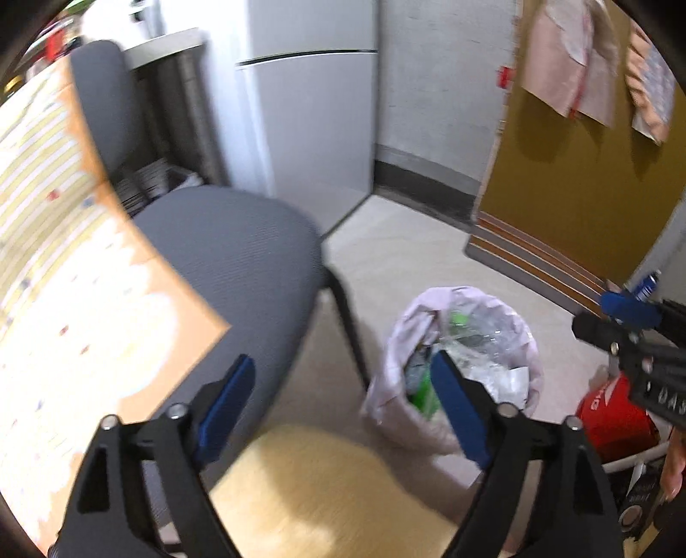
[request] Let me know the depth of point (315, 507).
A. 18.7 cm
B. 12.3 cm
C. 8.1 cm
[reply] B. 12.3 cm
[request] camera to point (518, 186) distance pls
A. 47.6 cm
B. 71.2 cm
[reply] B. 71.2 cm
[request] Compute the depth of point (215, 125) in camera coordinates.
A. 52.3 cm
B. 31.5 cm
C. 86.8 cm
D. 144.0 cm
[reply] A. 52.3 cm
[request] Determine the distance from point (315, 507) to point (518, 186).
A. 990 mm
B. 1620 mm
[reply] A. 990 mm
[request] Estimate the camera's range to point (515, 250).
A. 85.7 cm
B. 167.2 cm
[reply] A. 85.7 cm
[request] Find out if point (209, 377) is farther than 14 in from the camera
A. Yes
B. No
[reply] B. No
